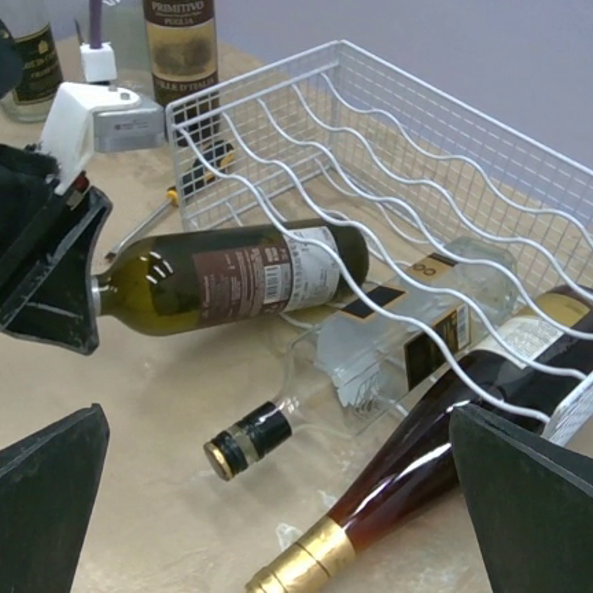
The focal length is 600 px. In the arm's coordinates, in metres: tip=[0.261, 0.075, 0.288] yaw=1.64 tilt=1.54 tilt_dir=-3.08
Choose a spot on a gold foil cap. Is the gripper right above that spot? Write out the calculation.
Gold foil cap: at (319, 555)
Spot straight below the gripper: below the image
Error right in the image ≈ 0.029 m
Error up in the image ≈ 0.053 m
Image right, in the arm's axes = (cos(yaw), sin(yaw)) = (cos(1.64), sin(1.64)) = (-0.069, 0.998)
Image up, in the arm's axes = (-sin(yaw), cos(yaw)) = (-0.998, -0.069)
Move = error right × image right + error up × image up = 0.029 × (-0.069, 0.998) + 0.053 × (-0.998, -0.069) = (-0.055, 0.025) m
New position = tip + move = (0.261, 0.075) + (-0.055, 0.025) = (0.206, 0.100) m
Length of the move = √((-0.055)² + 0.025²) = 0.060 m
Lined up (within 0.02 m)? 0.060 ≥ 0.02, so no
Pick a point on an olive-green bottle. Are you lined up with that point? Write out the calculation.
Olive-green bottle: at (190, 280)
Spot straight below the gripper: below the image
Error right in the image ≈ -0.057 m
Error up in the image ≈ 0.210 m
Image right, in the arm's axes = (cos(yaw), sin(yaw)) = (cos(1.64), sin(1.64)) = (-0.069, 0.998)
Image up, in the arm's axes = (-sin(yaw), cos(yaw)) = (-0.998, -0.069)
Move = error right × image right + error up × image up = -0.057 × (-0.069, 0.998) + 0.210 × (-0.998, -0.069) = (-0.206, -0.071) m
New position = tip + move = (0.261, 0.075) + (-0.206, -0.071) = (0.055, 0.004) m
Length of the move = √((-0.206)² + (-0.071)²) = 0.218 m
Lined up (within 0.02 m)? 0.218 ≥ 0.02, so no
